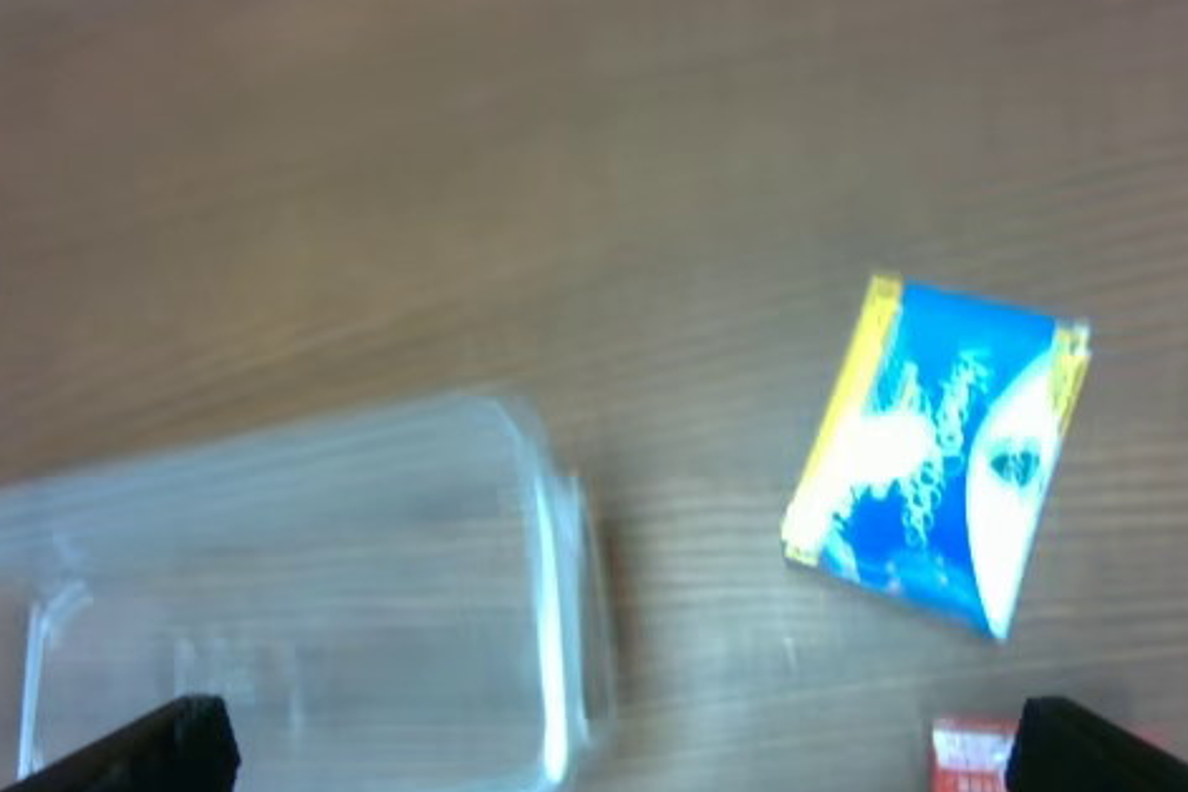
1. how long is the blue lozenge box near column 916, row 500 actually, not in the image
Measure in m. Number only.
0.117
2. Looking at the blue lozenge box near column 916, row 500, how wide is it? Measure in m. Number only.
0.080
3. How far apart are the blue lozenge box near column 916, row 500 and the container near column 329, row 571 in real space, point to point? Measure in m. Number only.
0.260
